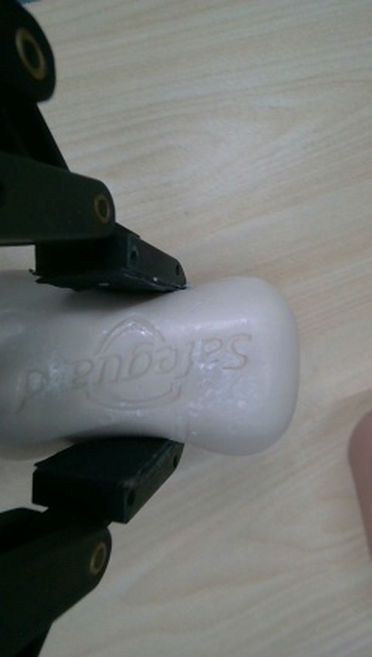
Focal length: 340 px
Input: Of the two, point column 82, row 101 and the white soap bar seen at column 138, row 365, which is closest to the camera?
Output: The white soap bar seen at column 138, row 365
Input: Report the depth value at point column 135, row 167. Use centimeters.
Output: Approx. 13.9 cm
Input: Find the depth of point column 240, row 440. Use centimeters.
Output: Approx. 7.5 cm
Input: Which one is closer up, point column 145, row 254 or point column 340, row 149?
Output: Point column 145, row 254
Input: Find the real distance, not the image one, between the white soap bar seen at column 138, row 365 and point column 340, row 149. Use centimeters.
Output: Approx. 14.4 cm
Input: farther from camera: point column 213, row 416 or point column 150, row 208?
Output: Point column 150, row 208
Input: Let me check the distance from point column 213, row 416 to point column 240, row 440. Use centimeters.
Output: Approx. 0.9 cm
